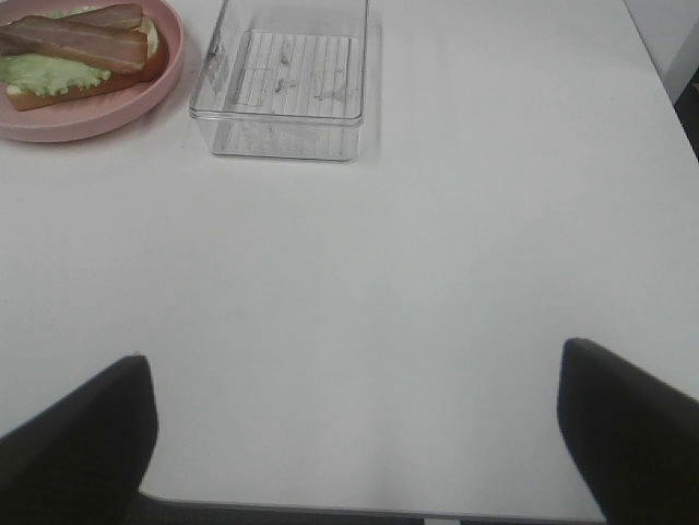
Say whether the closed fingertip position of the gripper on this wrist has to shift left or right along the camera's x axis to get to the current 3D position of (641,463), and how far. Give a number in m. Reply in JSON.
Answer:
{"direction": "right", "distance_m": 0.048}

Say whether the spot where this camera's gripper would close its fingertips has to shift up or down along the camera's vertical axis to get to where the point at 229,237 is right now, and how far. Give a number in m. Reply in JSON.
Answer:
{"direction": "up", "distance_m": 0.035}

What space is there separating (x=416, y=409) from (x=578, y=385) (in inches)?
9.07

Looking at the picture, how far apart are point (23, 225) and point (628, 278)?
1.433ft

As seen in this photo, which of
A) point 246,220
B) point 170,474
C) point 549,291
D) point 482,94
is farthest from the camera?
point 482,94

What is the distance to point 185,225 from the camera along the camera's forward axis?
0.407 meters

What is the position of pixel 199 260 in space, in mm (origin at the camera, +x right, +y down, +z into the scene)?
(-107, 12, 389)

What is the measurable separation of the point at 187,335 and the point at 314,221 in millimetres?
123

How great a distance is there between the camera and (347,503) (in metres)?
0.300

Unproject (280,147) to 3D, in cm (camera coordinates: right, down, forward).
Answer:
(-5.5, -7.7, 43.7)

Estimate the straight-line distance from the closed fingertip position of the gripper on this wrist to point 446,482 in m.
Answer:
0.220

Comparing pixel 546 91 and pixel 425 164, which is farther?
pixel 546 91

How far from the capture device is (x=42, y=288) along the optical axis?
37.4 centimetres

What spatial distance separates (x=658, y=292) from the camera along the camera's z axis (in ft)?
1.253

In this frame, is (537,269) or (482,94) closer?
(537,269)

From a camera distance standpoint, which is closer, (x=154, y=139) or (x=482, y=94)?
(x=154, y=139)

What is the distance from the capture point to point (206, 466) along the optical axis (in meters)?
0.310

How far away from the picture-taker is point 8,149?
44.7 cm

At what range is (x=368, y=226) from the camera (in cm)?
41.0

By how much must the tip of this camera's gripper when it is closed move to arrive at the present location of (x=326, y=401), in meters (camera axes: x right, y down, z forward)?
(-0.014, 0.065, 0.212)

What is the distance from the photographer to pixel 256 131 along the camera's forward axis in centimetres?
42.4

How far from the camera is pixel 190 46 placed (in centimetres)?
53.1

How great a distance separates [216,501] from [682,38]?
53.9 cm

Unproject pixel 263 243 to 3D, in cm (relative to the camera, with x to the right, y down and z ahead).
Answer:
(-6.3, 0.0, 39.9)

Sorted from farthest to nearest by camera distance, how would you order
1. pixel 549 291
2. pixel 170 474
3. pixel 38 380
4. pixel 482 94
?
pixel 482 94, pixel 549 291, pixel 38 380, pixel 170 474

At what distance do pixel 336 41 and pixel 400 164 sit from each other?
175 millimetres

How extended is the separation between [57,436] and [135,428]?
1.03 inches
